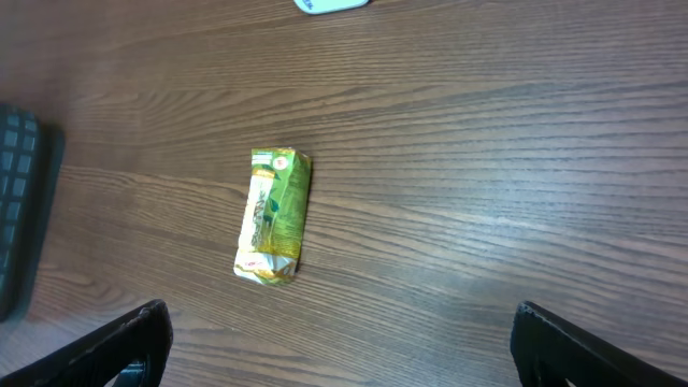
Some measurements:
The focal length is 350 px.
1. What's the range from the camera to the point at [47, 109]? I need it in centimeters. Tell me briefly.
The point at [47, 109] has a depth from the camera of 63.3 centimeters.
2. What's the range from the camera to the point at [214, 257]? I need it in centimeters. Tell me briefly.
The point at [214, 257] has a depth from the camera of 41.7 centimeters.
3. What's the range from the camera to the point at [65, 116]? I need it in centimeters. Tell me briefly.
The point at [65, 116] has a depth from the camera of 60.5 centimeters.
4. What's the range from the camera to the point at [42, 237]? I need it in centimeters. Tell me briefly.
The point at [42, 237] has a depth from the camera of 56.9 centimeters.
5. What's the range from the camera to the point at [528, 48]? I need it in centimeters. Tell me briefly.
The point at [528, 48] has a depth from the camera of 30.7 centimeters.
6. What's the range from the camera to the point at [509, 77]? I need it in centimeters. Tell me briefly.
The point at [509, 77] has a depth from the camera of 31.0 centimeters.
